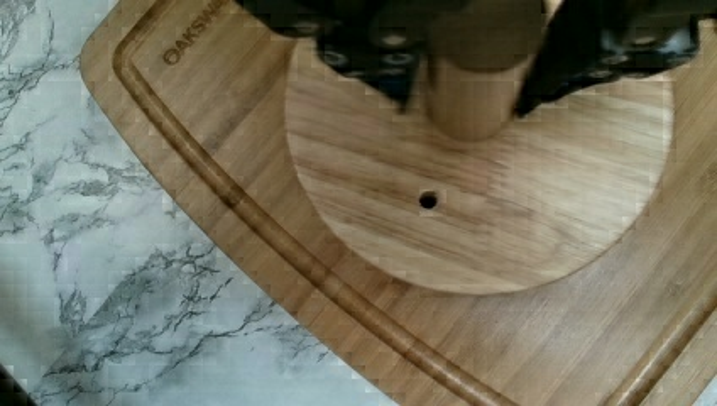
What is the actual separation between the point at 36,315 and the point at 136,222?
0.066m

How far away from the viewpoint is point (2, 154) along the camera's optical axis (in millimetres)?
264

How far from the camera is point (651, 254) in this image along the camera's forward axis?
0.665 feet

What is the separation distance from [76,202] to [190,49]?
94 millimetres

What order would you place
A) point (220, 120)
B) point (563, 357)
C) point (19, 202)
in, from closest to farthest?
point (563, 357) < point (220, 120) < point (19, 202)

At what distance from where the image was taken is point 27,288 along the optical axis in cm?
25.2

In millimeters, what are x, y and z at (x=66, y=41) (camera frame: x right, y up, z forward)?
(-154, 80, 269)

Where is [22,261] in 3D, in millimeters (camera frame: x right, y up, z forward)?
(-167, -31, 254)

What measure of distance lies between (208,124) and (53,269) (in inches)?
4.22

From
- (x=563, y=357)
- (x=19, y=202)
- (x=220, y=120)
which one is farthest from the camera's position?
(x=19, y=202)

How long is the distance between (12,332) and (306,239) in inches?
6.12

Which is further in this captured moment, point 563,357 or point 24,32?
point 24,32

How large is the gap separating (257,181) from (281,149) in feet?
0.056

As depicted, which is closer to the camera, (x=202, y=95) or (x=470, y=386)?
(x=470, y=386)

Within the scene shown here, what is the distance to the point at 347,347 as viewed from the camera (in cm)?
21.1

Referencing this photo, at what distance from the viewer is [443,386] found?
0.671 ft

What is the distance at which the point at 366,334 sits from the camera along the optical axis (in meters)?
0.211

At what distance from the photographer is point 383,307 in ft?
0.693

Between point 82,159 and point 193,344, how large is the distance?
10.7 cm

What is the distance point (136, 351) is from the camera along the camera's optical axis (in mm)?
240

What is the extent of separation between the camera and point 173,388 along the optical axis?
0.771 feet

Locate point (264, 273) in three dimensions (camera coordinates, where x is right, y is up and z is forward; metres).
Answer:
(-0.043, -0.032, 0.219)
